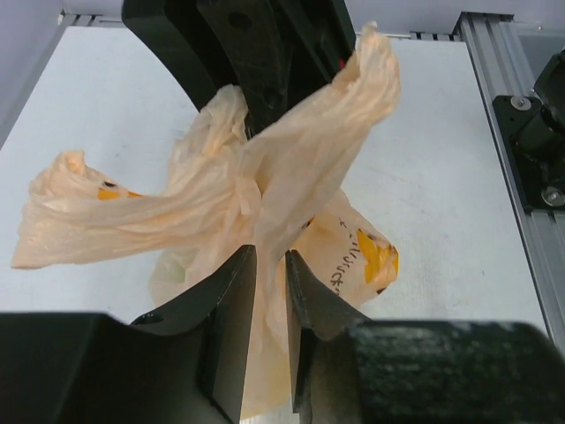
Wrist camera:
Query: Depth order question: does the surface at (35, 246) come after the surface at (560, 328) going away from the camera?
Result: Nope
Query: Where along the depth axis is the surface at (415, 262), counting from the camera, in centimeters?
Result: ~41.2 cm
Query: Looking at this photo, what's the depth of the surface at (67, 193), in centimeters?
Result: ~13.4 cm
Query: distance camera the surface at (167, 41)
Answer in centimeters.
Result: ~12.6 cm
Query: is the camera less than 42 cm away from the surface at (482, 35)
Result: Nope
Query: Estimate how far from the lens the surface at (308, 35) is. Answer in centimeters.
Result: ~12.8 cm
